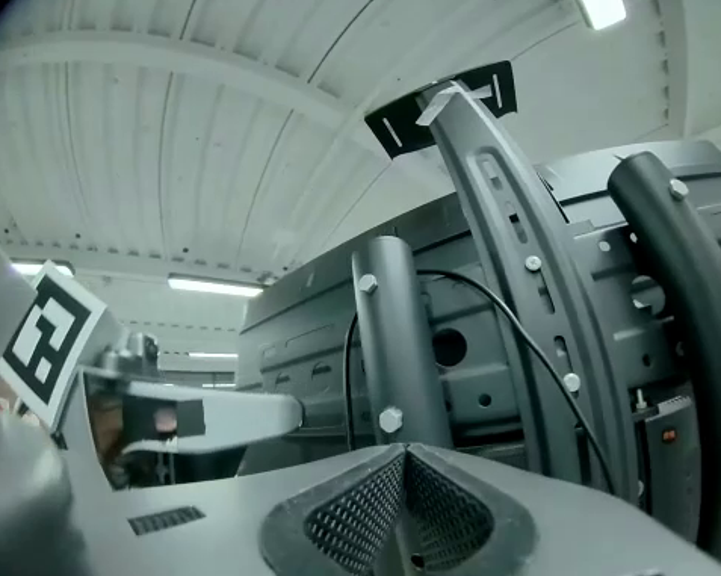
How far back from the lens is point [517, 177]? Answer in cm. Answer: 17.1
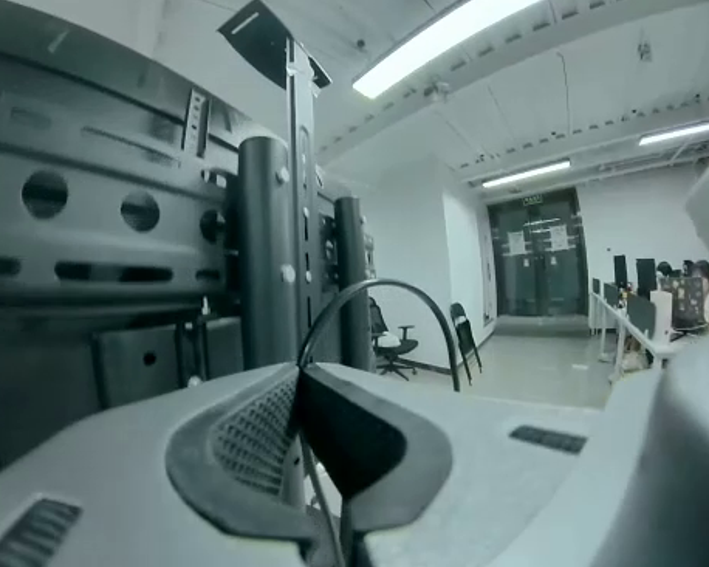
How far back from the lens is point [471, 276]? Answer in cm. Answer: 392.7
